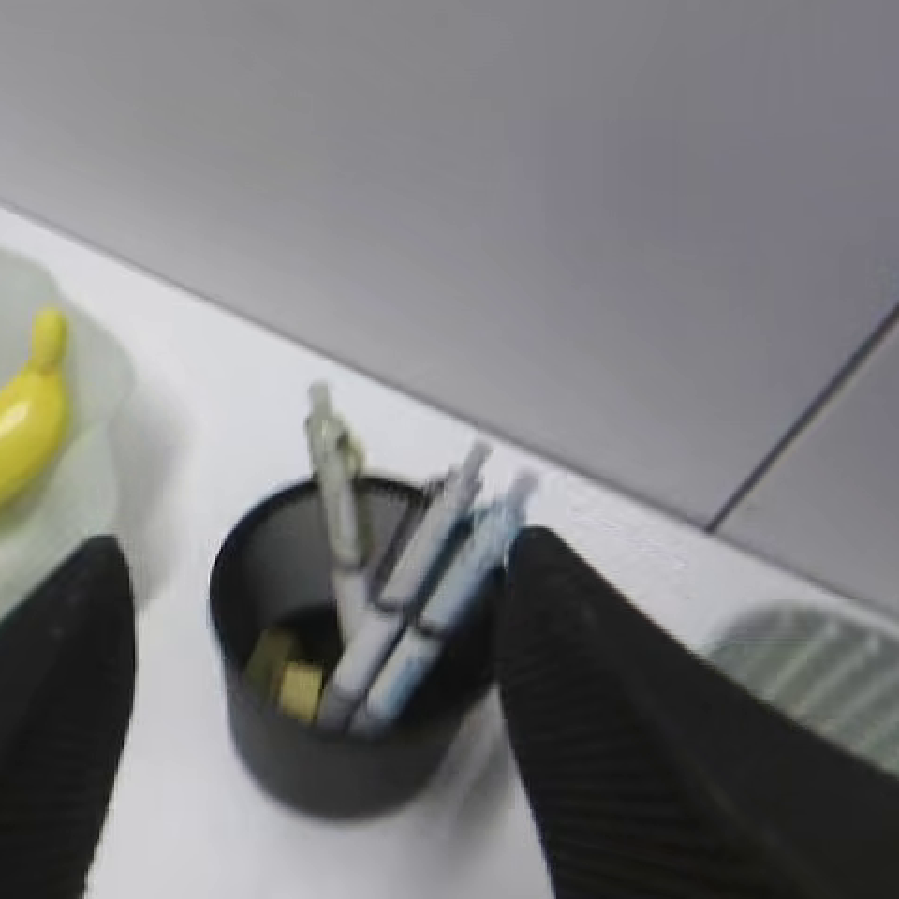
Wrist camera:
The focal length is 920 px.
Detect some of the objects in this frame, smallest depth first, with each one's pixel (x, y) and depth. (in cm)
- light blue marker: [416, 650]; 24.9 cm
- gray marker: [369, 647]; 25.7 cm
- black cup: [274, 570]; 28.8 cm
- yellow block: [302, 684]; 29.0 cm

